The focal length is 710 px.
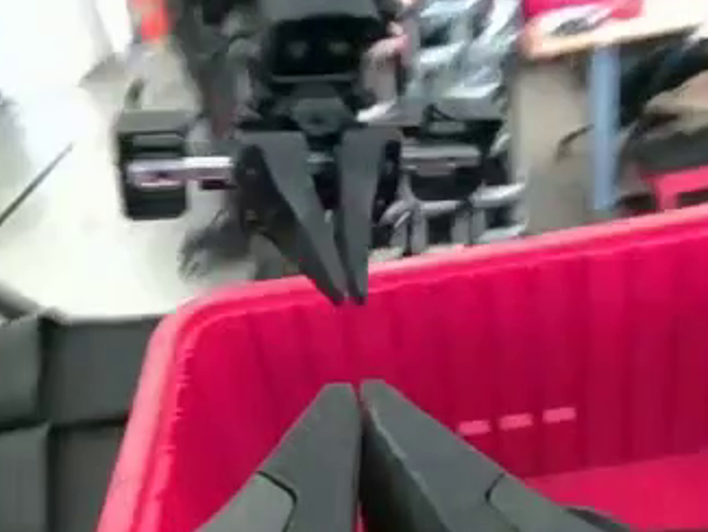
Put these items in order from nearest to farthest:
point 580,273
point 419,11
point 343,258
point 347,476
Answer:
point 347,476, point 343,258, point 580,273, point 419,11

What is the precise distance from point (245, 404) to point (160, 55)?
233.9 centimetres

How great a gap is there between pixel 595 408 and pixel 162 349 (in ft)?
1.05

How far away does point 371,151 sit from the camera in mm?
341

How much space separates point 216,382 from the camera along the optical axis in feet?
1.54

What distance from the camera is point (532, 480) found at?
565 millimetres

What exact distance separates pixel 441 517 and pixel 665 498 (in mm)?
536

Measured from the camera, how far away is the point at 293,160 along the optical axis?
0.33 metres

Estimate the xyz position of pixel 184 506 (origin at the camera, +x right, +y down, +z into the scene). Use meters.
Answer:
(-0.091, 0.129, 0.367)

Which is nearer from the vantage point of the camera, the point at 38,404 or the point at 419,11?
the point at 38,404

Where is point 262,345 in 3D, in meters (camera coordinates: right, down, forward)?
(-0.064, 0.055, 0.482)

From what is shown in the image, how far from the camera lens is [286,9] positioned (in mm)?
315

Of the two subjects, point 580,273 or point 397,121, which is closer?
point 397,121

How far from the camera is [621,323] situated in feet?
1.66

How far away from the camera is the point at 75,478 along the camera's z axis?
53.9 cm

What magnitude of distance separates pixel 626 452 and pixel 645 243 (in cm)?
17.9

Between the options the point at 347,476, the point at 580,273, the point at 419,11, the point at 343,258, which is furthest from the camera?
the point at 419,11

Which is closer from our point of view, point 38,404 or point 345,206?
point 345,206

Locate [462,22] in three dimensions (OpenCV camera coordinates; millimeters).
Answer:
(313, -712, 2143)

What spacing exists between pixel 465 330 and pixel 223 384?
6.73 inches

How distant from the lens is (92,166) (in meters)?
3.94

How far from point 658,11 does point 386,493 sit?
246.6 centimetres

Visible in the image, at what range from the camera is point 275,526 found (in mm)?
61
